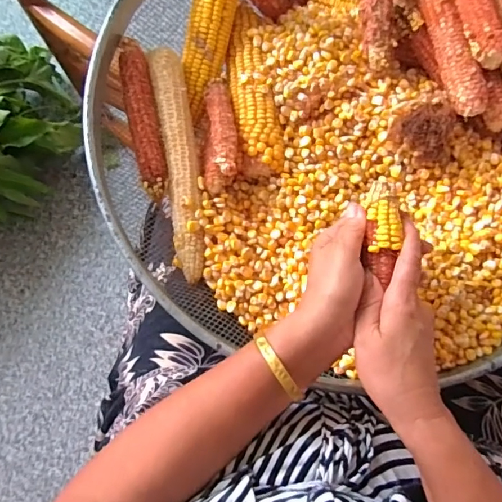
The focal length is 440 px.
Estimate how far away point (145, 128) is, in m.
0.425
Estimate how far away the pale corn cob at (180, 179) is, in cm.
44.3
